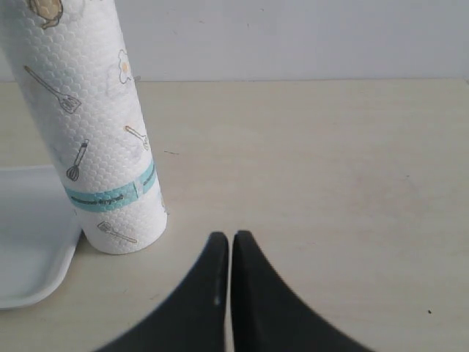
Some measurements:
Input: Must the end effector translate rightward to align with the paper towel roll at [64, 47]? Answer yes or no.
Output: no
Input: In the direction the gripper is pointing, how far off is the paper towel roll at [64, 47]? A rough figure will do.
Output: about 6 inches
